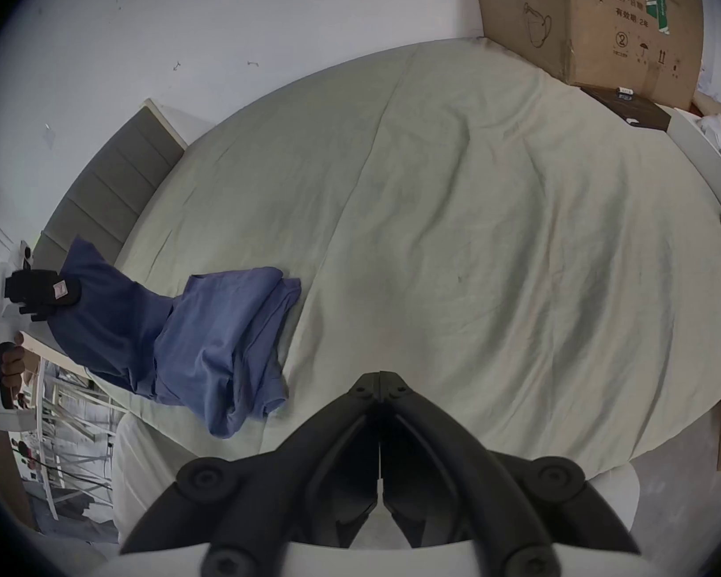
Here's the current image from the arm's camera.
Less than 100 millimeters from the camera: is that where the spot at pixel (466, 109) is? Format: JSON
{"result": false}
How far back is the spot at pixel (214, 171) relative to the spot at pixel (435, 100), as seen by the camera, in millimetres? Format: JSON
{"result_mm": 185}
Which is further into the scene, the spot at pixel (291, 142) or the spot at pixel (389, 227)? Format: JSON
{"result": "spot at pixel (291, 142)"}
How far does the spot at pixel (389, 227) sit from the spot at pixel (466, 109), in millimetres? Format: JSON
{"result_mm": 260}
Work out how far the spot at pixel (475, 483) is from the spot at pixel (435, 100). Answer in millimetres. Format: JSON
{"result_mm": 486}
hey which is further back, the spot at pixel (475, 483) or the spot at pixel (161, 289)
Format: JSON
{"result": "spot at pixel (161, 289)"}
